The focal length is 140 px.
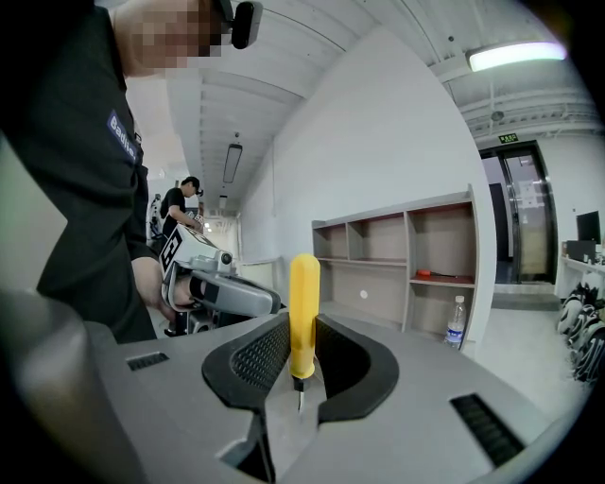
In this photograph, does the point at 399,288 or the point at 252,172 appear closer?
the point at 399,288

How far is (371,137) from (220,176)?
120.15 inches

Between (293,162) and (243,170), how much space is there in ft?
5.715

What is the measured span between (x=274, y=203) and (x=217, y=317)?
180.0 cm

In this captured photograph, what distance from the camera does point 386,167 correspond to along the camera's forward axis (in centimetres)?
62.6

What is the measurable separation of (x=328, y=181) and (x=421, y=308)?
0.967 metres

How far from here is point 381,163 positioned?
0.643 metres

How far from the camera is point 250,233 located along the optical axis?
2.997 m

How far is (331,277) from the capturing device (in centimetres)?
101.7

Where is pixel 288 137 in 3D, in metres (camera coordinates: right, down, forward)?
(-0.172, -1.251, 1.472)

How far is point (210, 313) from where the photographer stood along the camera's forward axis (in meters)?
0.167

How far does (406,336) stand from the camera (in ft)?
0.198

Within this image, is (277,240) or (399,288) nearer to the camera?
(399,288)

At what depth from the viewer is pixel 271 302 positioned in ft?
0.424

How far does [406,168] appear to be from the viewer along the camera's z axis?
54.2cm

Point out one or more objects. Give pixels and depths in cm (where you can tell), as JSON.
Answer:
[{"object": "screwdriver", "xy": [302, 317], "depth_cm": 9.7}, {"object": "water bottle", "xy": [458, 322]}]

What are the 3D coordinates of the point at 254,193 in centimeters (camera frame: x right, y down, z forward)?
(-94.6, -96.2, 262.7)

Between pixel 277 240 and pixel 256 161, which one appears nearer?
pixel 277 240
